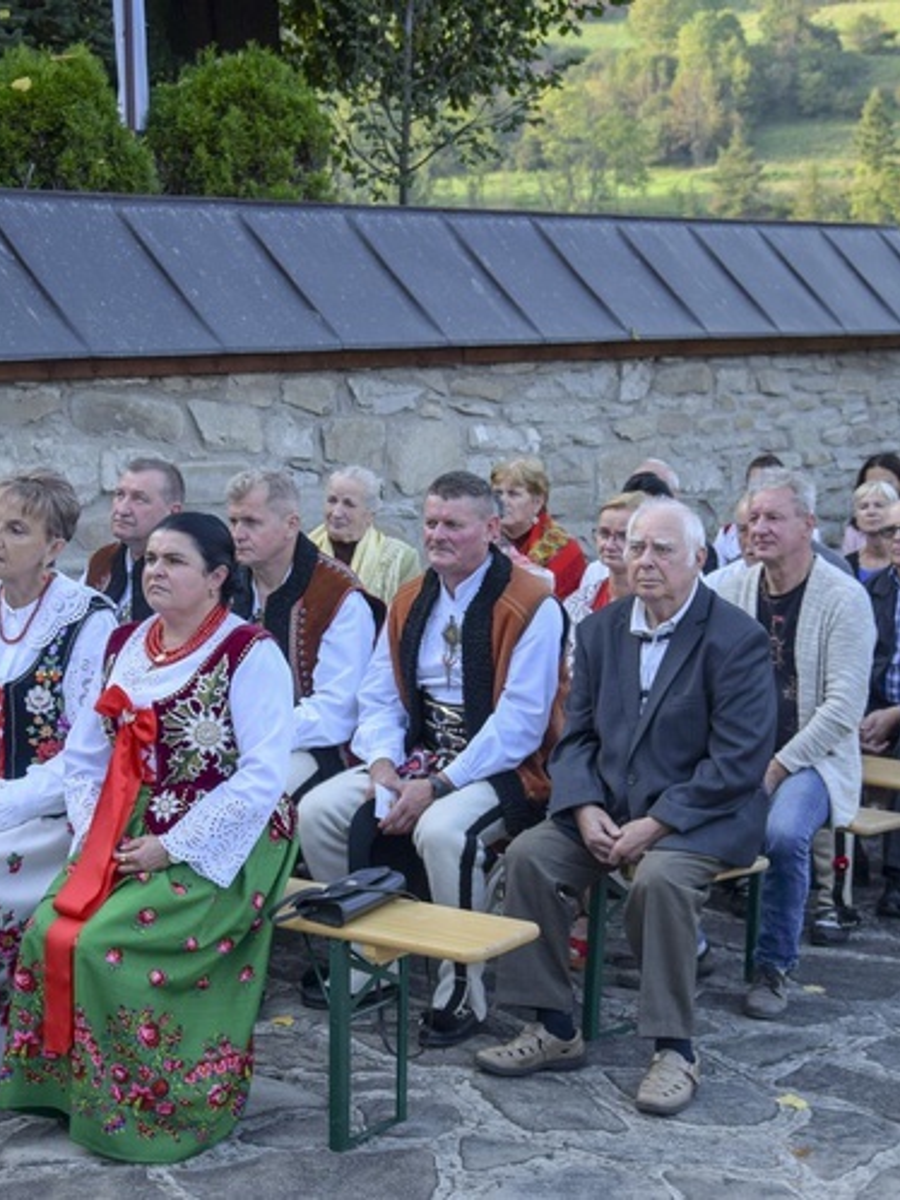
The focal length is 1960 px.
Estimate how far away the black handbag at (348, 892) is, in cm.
507.0
